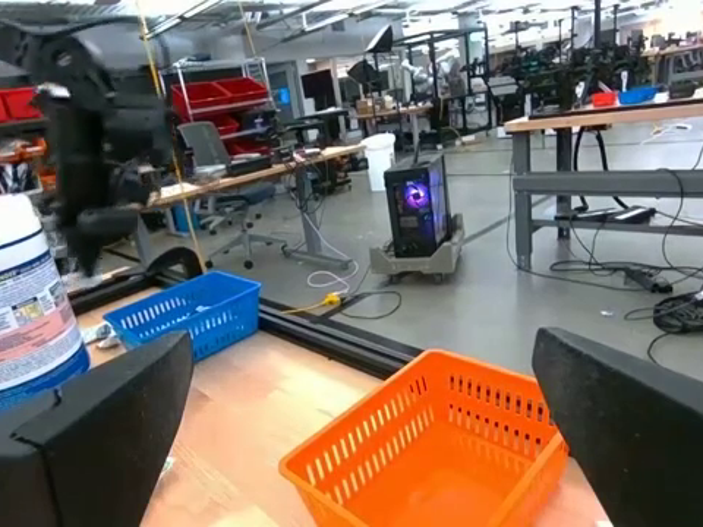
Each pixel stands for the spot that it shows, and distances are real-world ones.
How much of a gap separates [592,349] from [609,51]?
10.057ft

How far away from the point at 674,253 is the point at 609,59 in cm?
105.7

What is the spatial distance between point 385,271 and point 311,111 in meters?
2.42

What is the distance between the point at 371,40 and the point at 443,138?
1186 mm

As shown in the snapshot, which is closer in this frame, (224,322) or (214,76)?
(224,322)

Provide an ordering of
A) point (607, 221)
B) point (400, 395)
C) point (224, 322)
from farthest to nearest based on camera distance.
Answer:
1. point (607, 221)
2. point (224, 322)
3. point (400, 395)

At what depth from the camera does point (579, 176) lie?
2.06 m

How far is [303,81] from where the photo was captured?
172.42 inches

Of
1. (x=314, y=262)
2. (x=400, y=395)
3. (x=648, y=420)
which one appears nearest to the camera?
(x=648, y=420)

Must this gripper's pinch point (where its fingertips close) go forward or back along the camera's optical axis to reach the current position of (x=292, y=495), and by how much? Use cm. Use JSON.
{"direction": "forward", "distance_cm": 20.9}

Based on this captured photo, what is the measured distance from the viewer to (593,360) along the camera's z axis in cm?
9.0

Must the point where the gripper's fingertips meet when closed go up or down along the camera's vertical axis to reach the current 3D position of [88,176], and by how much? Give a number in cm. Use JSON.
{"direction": "up", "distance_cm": 12.0}

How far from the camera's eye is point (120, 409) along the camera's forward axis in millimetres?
73

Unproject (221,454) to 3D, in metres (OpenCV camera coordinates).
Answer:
(-0.102, 0.149, 0.363)

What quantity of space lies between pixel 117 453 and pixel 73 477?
0.036 feet

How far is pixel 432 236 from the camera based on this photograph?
8.269 ft

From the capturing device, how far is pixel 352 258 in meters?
3.02

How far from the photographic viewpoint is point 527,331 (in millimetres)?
1965

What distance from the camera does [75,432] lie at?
0.06m

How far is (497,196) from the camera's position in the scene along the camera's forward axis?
386.1 cm

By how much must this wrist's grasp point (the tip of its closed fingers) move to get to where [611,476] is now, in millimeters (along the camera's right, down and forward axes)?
(43, 18, -24)

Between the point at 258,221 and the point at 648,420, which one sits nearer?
the point at 648,420

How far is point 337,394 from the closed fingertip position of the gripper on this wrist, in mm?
327

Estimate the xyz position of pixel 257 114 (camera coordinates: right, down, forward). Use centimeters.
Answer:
(-74.6, -116.1, 366.3)

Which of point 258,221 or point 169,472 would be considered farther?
point 258,221

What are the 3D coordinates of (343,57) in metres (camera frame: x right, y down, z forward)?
(-0.090, -1.991, 4.597)

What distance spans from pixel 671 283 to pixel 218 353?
7.590ft
